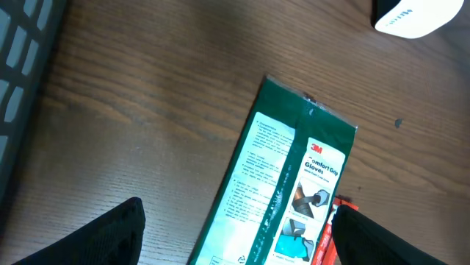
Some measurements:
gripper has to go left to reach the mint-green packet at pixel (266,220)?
No.
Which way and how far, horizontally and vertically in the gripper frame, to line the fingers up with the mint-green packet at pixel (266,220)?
Right: 0.033 meters, down: 0.125 meters.
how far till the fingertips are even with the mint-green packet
Roughly 0.118 meters.
